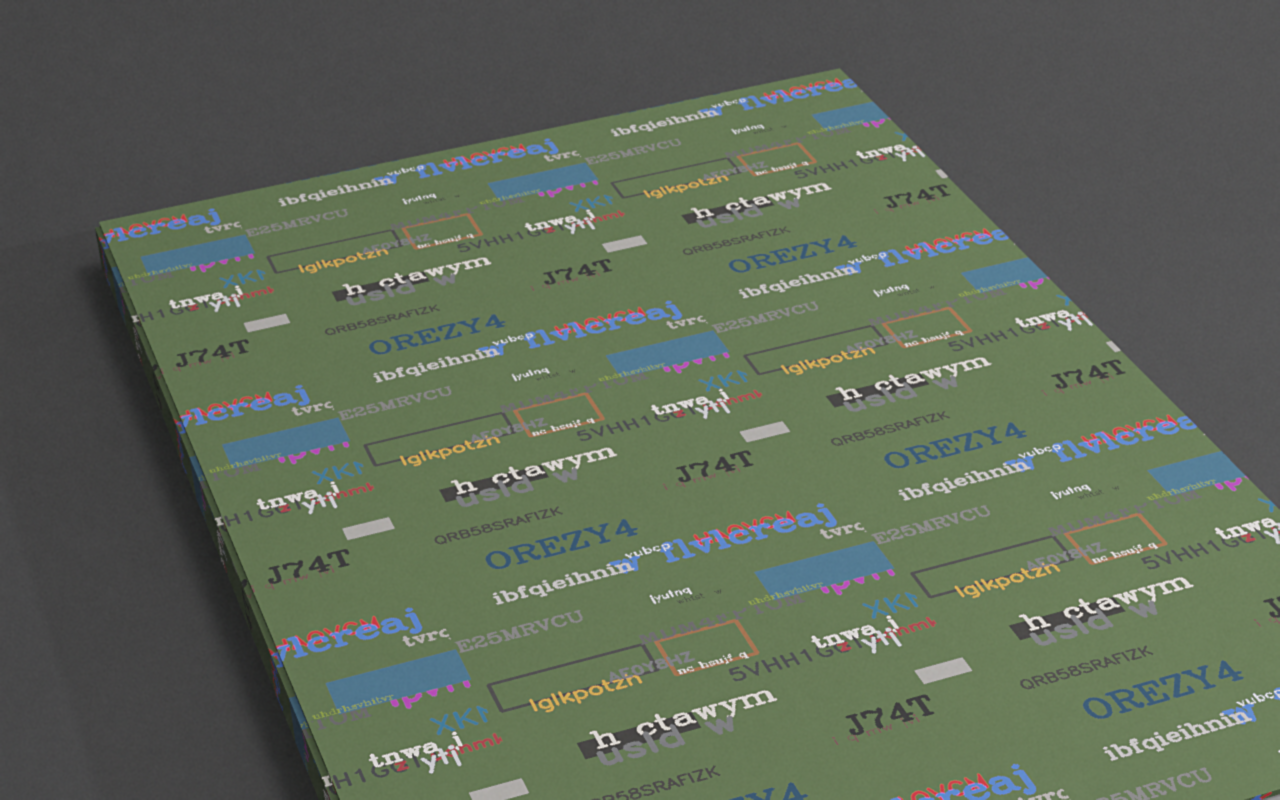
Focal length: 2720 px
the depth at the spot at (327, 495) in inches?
About 17.5 in
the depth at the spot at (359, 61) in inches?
About 23.6 in
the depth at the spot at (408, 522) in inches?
About 17.2 in
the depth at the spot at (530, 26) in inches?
About 24.1 in
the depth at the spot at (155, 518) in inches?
About 18.0 in
